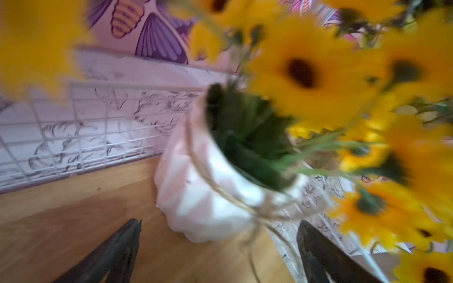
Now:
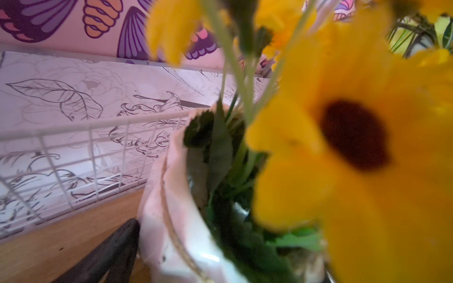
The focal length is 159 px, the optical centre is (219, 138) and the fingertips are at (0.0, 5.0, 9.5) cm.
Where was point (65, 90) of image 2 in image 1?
[98, 77]
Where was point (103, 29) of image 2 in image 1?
[126, 30]
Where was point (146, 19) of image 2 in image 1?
[163, 23]
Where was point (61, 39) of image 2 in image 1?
[92, 38]
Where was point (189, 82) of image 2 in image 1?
[197, 79]
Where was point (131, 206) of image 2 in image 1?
[150, 168]
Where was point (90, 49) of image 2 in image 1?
[114, 47]
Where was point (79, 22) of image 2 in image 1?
[108, 24]
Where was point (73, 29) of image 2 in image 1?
[102, 30]
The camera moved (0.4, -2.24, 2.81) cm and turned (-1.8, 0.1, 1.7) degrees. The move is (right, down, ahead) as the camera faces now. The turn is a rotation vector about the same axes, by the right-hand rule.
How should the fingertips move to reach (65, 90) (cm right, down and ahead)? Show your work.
Same point in image 1: (98, 77)
Lens distortion: small
With the camera's turn undone = (98, 77) rotated by (1.8, -0.1, -1.7) degrees = (94, 75)
Disparity in x = 94 − 65 = 29 px
Pixels from centre = 94 − 219 = -125 px
Depth = (focal length × move right − pixels from centre × move ahead) ÷ disparity = (159 × 0.4 − (-125) × 2.81) ÷ 29 = (63.6 − (-351.25)) ÷ 29 = 414.85 ÷ 29 = 14.3 cm
Right of the camera ≈ -13.9 cm
Down from the camera ≈ -4.1 cm
From the fingertips = (right, down, depth) − fingertips = (-13.9, -4.1, 14.3) − (0.0, 5.0, 9.5) = (-13.9, -9.1, 4.8) cm
Between the fingers? no
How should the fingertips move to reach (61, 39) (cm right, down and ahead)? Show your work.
Same point in image 1: (92, 38)
Lens distortion: small
With the camera's turn undone = (92, 38) rotated by (1.8, -0.1, -1.7) degrees = (86, 35)
Disparity in x = 86 − 61 = 25 px
Pixels from centre = 86 − 219 = -133 px
Depth = (focal length × move right − pixels from centre × move ahead) ÷ disparity = (159 × 0.4 − (-133) × 2.81) ÷ 25 = (63.6 − (-373.73)) ÷ 25 = 437.33 ÷ 25 = 17.5 cm
Right of the camera ≈ -17.5 cm
Down from the camera ≈ -10.2 cm
From the fingertips = (right, down, depth) − fingertips = (-17.5, -10.2, 17.5) − (0.0, 5.0, 9.5) = (-17.5, -15.2, 8.0) cm
Between the fingers? no
